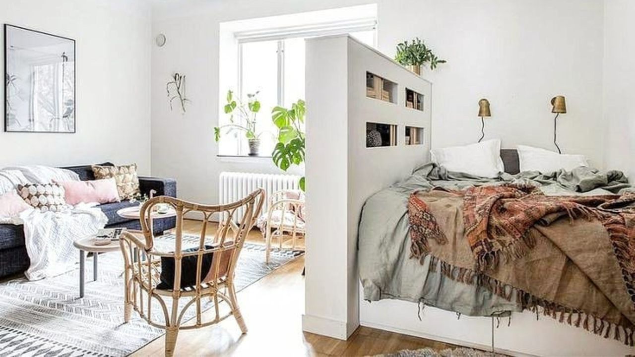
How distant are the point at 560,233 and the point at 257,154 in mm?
4026

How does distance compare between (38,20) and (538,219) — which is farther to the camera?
(38,20)

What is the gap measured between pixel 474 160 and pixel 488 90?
2.84ft

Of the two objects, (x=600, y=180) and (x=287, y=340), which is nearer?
(x=287, y=340)

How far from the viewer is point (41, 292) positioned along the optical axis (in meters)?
3.03

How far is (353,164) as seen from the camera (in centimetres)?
237

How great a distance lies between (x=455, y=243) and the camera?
83.4 inches

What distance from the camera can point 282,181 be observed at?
5.06 metres

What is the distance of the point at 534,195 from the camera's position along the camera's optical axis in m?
2.49

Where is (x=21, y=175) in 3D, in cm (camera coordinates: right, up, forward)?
(-271, 3, 410)

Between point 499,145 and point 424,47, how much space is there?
1.20m

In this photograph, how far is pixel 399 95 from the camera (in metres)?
3.29

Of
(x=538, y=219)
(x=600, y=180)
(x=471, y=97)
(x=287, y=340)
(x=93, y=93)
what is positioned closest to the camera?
(x=538, y=219)

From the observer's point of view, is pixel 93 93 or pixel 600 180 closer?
pixel 600 180

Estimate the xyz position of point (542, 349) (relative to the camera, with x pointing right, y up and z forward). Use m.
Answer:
(1.04, -0.79, 2.07)

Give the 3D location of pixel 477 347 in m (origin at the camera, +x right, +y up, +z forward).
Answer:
(0.78, -0.83, 2.20)

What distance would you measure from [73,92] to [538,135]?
4.81m

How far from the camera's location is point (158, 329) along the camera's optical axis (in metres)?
2.44

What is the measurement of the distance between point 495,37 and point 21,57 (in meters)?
4.60

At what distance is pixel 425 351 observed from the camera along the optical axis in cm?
215

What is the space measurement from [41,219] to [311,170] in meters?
2.36

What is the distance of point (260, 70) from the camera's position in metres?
5.73

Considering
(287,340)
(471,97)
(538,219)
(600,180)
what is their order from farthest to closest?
(471,97)
(600,180)
(287,340)
(538,219)
